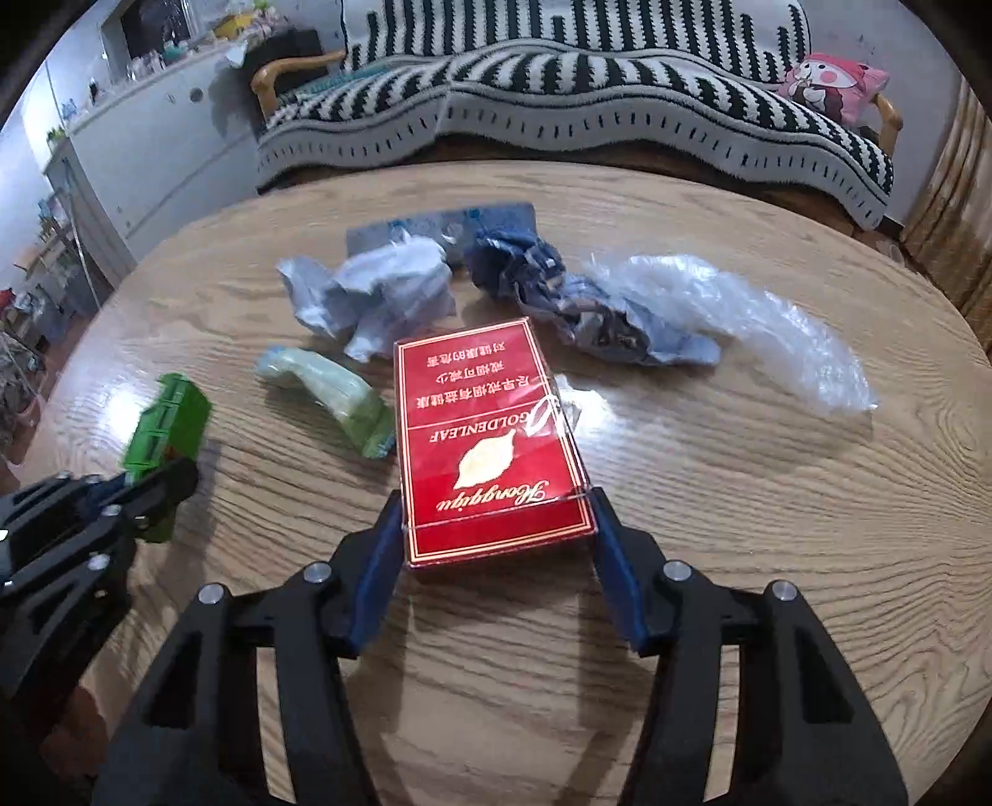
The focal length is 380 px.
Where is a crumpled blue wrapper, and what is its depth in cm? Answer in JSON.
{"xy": [527, 273], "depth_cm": 15.3}
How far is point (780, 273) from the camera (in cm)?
18.8
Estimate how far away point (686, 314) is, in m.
0.145
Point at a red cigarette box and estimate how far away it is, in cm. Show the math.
Position in the image: (489, 447)
Edges: (400, 457), (566, 425)
Size in pixels = sqrt((566 - 400)^2 + (457 - 425)^2) = 169 px
Actual size: about 5.4 cm
Distance from the camera = focal length * actual size / size in pixels = 380 * 5.4 / 169 = 12.1 cm
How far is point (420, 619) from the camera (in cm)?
11.4
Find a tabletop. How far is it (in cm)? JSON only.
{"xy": [774, 558], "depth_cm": 10.7}
